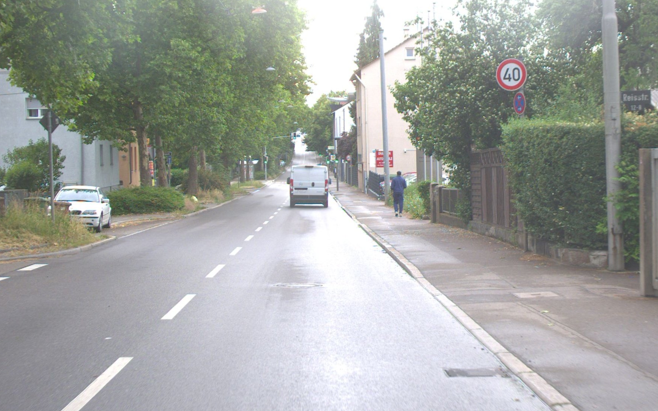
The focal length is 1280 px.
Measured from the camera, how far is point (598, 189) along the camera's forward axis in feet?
64.7

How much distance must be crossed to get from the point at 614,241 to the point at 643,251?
0.62m

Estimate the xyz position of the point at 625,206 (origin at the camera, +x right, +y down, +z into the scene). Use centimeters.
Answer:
(439, 2, 1902)

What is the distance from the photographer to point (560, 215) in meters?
21.1

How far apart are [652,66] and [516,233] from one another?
15.8 ft

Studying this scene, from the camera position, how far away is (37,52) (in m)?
30.2

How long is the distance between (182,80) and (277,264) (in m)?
27.1

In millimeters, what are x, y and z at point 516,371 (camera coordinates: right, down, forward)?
(1529, 1340, 10456)

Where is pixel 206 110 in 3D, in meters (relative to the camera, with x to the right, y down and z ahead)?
(-5.72, -4.42, 60.10)

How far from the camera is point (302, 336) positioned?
1303cm

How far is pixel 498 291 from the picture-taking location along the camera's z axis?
17.5m

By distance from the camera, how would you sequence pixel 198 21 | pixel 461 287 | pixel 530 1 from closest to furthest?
pixel 461 287 → pixel 530 1 → pixel 198 21

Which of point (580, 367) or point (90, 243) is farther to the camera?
point (90, 243)

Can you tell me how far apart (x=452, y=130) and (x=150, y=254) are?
10580 mm

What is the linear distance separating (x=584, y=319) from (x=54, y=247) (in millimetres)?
15017

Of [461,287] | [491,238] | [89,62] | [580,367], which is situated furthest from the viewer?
[89,62]

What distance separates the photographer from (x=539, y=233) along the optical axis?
78.7 feet

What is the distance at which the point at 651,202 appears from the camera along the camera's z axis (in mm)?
18913

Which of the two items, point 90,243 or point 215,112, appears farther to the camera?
point 215,112

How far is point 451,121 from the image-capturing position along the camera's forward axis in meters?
33.4

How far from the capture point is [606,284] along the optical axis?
17.7 metres

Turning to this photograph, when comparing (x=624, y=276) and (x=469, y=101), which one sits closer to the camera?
(x=624, y=276)

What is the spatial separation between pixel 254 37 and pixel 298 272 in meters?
44.0
